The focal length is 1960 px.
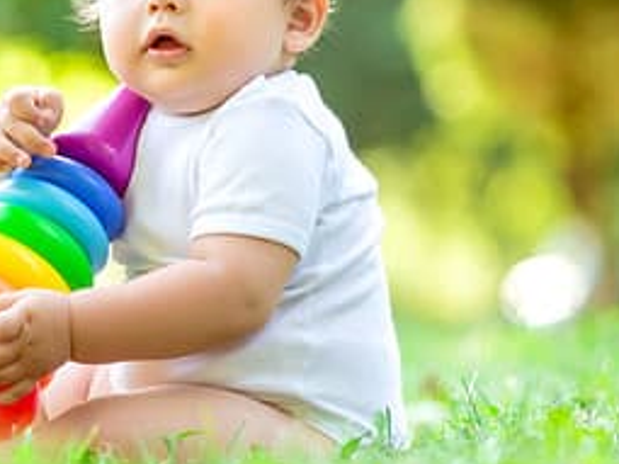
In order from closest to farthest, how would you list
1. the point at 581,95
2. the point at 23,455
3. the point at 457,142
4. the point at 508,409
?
the point at 23,455 → the point at 508,409 → the point at 581,95 → the point at 457,142

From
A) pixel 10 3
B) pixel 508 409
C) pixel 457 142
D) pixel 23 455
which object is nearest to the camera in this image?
pixel 23 455

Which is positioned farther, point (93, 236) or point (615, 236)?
point (615, 236)

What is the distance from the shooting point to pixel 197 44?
3426 mm

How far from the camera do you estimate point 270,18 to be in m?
3.51

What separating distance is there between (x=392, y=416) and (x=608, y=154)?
1426 cm

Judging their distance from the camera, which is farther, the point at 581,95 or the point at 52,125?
the point at 581,95

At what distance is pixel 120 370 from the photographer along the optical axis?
352 cm

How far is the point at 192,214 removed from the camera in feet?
11.2

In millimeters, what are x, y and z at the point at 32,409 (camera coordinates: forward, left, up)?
(3322, 470, -302)

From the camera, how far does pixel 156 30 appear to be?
11.2ft

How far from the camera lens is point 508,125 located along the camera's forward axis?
25339mm

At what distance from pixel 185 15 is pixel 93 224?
1.31ft

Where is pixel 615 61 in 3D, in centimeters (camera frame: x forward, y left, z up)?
(1621, -249, 139)

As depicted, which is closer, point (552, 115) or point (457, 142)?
point (552, 115)

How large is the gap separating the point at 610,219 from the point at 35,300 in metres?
14.1

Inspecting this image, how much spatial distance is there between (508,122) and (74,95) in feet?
21.9

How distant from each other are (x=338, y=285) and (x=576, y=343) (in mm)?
2985

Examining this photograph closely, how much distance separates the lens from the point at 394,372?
3658mm

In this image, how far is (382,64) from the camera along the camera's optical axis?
2338 cm

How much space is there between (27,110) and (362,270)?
2.22 ft

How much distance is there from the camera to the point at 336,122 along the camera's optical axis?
3562 mm

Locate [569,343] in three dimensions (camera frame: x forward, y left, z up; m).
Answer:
(6.43, -0.83, -0.36)
